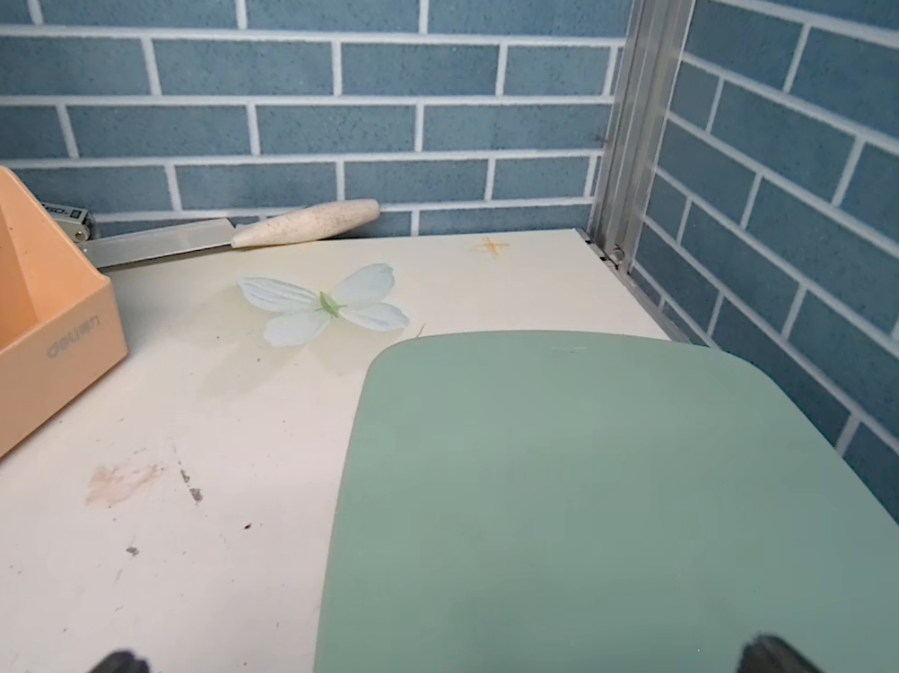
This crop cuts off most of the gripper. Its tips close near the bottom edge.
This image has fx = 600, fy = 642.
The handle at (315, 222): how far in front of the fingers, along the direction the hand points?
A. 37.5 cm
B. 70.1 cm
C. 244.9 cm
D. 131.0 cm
A. 37.5 cm
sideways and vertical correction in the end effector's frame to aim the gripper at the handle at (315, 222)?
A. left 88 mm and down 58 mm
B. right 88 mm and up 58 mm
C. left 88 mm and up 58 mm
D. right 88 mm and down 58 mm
A. left 88 mm and down 58 mm
